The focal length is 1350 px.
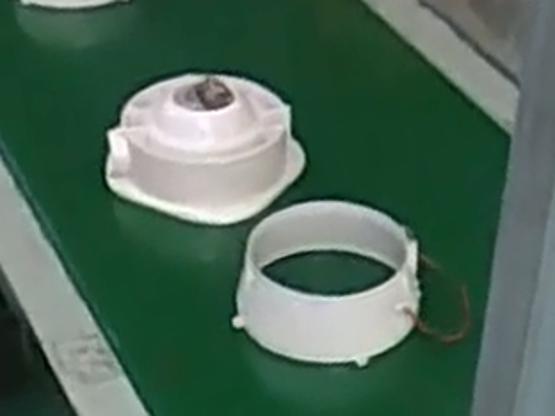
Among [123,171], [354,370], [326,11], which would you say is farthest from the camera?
[326,11]

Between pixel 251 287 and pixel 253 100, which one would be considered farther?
pixel 253 100

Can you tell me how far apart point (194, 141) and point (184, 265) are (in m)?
0.10

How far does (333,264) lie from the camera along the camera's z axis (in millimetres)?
970

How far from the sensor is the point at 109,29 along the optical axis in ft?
4.35

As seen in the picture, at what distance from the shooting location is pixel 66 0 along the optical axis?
1320 mm

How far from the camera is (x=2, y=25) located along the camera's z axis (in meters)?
1.36

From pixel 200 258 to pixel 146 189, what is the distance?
0.241ft

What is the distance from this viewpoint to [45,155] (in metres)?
1.38

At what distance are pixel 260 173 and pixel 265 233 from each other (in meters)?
0.08

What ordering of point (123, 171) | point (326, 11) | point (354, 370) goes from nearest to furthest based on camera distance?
point (354, 370)
point (123, 171)
point (326, 11)

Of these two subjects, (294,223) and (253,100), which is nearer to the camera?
(294,223)

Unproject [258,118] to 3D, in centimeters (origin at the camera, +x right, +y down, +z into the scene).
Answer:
(-1.4, -6.9, 104.3)

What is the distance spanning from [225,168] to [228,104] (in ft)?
0.18

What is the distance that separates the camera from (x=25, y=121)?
54.48 inches

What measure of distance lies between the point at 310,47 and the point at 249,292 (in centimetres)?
39.2

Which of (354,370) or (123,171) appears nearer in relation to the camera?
(354,370)

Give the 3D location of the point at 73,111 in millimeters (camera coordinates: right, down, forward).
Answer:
(-199, -95, 1363)

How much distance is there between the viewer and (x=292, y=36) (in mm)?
1277

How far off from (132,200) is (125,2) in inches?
11.92

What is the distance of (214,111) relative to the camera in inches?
41.57

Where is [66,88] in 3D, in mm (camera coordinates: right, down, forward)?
(-205, -117, 1361)

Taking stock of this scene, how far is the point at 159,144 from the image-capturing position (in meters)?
1.05
